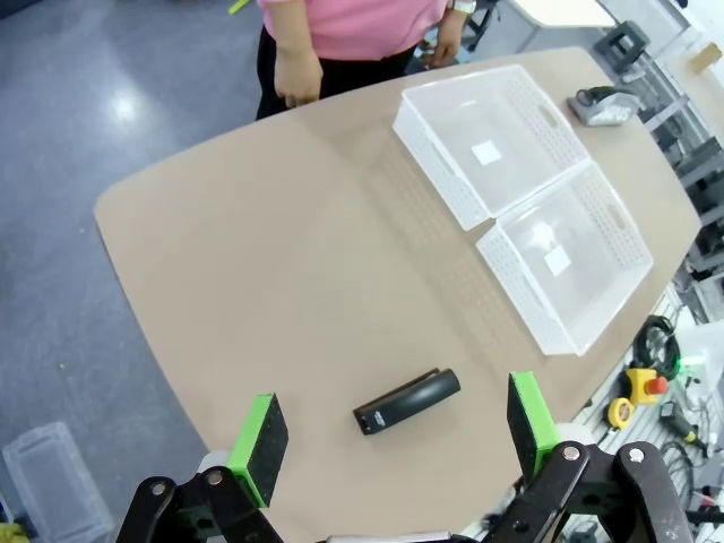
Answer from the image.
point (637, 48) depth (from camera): 2.47 meters.
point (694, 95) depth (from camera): 1.24 meters.
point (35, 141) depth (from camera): 1.26 meters.
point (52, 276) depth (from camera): 1.16 meters.
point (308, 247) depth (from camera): 0.50 meters.
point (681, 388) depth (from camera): 0.78 meters.
